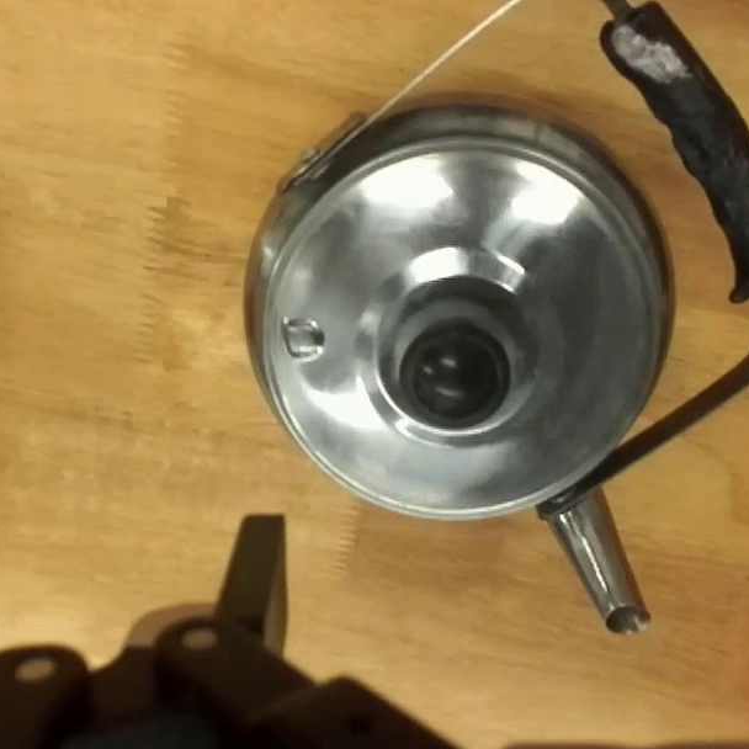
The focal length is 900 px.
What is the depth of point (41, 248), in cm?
29.4
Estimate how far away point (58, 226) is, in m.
0.29
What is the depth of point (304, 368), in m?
0.22
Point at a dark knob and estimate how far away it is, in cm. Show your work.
Location: (453, 377)
Opposite edges: (399, 375), (508, 375)
Size in the image = 508 − 399 = 109 px
Physical size ≈ 2.5 cm
Depth = focal length × physical size ÷ size in the image = 900 × 2.5 ÷ 109 = 20.6 cm
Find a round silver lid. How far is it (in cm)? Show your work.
Location: (465, 315)
Opposite edges: (311, 455), (626, 184)
Size in the image = √((626 − 311)² + (455 − 184)²) = 416 px
Physical size ≈ 10.2 cm
Depth = focal length × physical size ÷ size in the image = 900 × 10.2 ÷ 416 = 22.1 cm
